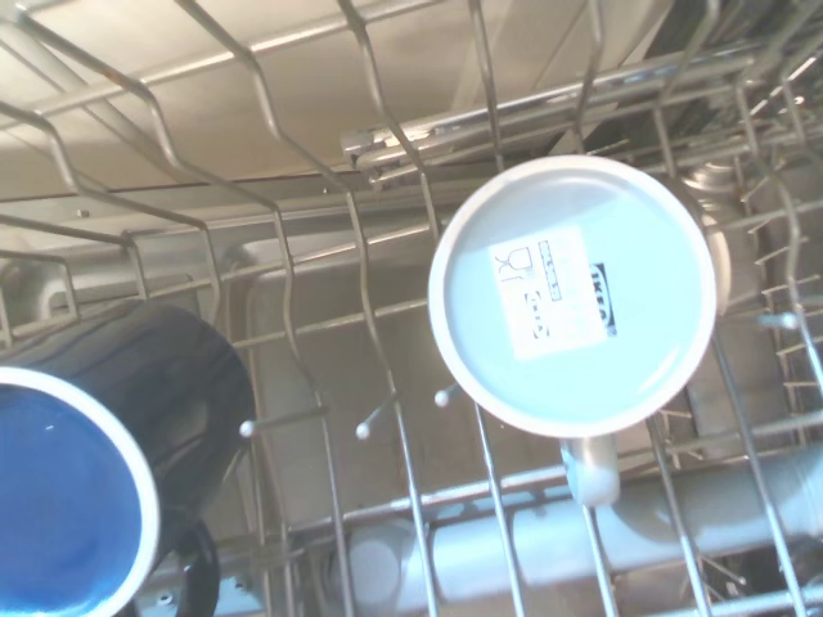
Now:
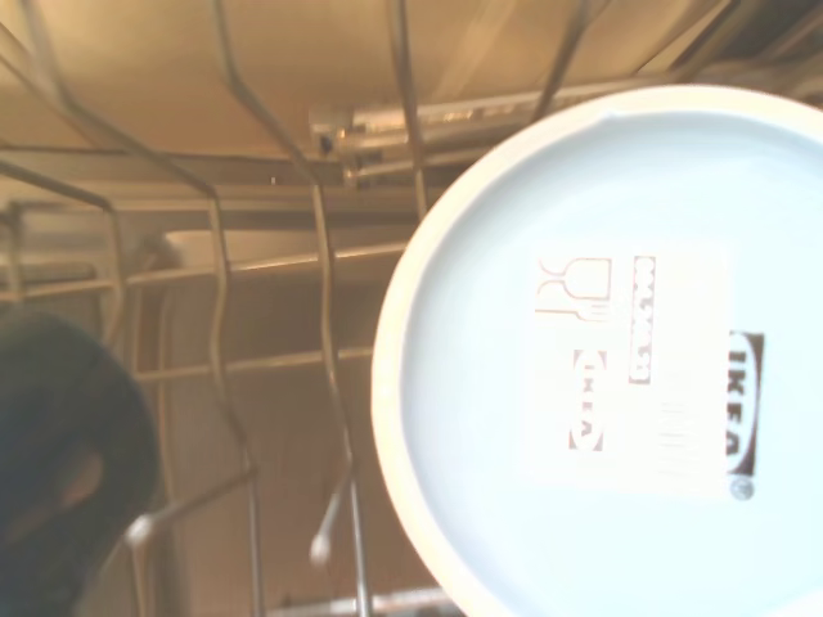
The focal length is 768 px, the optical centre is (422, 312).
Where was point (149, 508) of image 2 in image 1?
[255, 438]
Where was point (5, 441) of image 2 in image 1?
[159, 384]
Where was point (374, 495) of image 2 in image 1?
[416, 417]
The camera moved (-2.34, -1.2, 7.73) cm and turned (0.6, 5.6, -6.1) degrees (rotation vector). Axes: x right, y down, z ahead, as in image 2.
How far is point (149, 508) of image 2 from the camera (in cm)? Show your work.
In image 1: (255, 438)
Lens distortion: small
With the camera's turn undone = (255, 438) rotated by (-0.6, -5.6, 6.1) degrees = (161, 427)
Shift in y = 427 - 508 = -81 px
Pixels from centre = 427 - 312 = 115 px
Depth = (focal length * move down - pixels from centre * move ahead) / shift = (768 * (-1.2) - 115 * 7.73) / (-81) = (-921.6 - 888.95) / (-81) = -1810.55 / (-81) = 22.4 cm
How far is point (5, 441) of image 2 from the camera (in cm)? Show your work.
In image 1: (159, 384)
Lens distortion: small
With the camera's turn undone = (159, 384) rotated by (-0.6, -5.6, 6.1) degrees = (65, 362)
Shift in y = 362 - 441 = -79 px
Pixels from centre = 362 - 312 = 50 px
Depth = (focal length * move down - pixels from centre * move ahead) / shift = (768 * (-1.2) - 50 * 7.73) / (-79) = (-921.6 - 386.5) / (-79) = -1308.1 / (-79) = 16.6 cm
